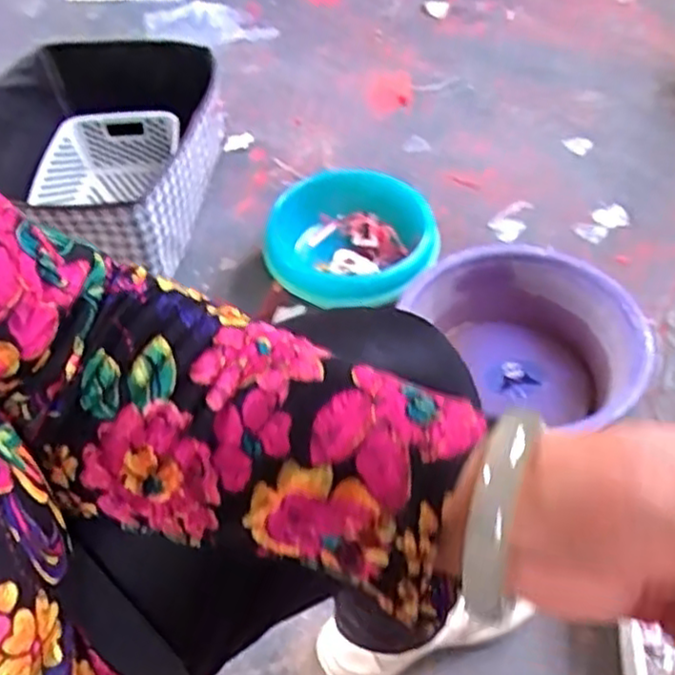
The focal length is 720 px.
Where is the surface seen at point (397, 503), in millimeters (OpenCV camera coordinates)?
(20, 57, 247)

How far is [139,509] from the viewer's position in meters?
0.306

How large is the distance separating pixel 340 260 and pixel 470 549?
0.850m

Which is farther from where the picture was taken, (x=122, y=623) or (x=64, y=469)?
(x=122, y=623)

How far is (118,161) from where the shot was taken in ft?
4.289

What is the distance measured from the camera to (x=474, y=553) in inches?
9.65

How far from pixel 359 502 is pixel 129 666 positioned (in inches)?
7.39

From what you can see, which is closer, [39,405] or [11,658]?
[11,658]

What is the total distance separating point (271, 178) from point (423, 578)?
1144 mm

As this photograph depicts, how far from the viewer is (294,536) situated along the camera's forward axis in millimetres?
282

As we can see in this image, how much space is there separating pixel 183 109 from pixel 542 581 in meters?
1.155

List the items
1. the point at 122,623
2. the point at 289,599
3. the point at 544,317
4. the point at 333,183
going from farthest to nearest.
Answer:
the point at 333,183, the point at 544,317, the point at 289,599, the point at 122,623

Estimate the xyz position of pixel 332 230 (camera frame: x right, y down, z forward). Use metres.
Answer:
(-0.008, -0.164, 1.094)

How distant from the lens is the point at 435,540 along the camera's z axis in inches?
9.69

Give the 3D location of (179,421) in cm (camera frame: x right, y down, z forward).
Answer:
(-6.4, 3.4, 29.2)

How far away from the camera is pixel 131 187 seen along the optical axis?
1.318 meters

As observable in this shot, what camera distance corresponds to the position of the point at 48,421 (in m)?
0.313

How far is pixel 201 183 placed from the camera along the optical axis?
45.39 inches

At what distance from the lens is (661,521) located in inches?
8.09

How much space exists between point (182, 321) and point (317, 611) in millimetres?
523

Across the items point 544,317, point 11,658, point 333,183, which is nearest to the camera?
point 11,658

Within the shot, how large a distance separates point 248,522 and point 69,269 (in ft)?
0.427

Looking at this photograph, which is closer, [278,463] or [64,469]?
[278,463]
